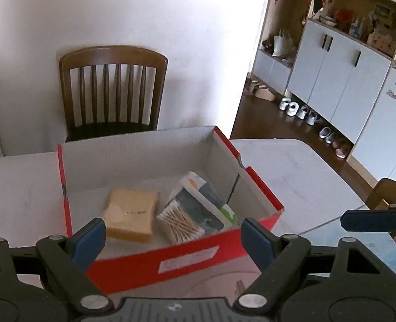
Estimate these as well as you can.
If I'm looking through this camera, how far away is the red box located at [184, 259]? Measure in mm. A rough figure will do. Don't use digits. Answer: Three hundred twenty millimetres
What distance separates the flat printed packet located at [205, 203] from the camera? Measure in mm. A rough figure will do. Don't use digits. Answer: Four hundred seven millimetres
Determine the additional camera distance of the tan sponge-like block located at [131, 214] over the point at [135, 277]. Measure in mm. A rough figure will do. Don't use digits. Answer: Seventy-two millimetres
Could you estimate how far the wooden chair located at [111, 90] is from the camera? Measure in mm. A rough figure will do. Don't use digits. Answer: One thousand one hundred twenty-six millimetres
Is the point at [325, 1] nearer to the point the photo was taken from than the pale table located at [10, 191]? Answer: No
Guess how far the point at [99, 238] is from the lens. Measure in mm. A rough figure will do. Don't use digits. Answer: One hundred nineteen millimetres
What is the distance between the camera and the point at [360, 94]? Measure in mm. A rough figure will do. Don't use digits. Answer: One thousand nine hundred eight millimetres
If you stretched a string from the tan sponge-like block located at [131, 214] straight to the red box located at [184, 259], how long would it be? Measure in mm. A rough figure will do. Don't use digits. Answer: One hundred eight millimetres
